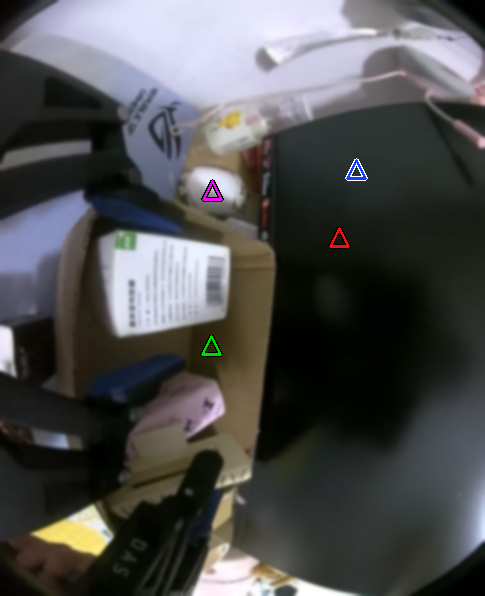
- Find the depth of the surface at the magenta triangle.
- 24.2 centimeters
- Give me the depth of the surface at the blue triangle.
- 15.1 centimeters
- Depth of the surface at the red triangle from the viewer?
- 16.3 centimeters
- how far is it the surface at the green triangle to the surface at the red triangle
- 16.0 centimeters
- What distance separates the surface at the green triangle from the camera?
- 23.4 centimeters
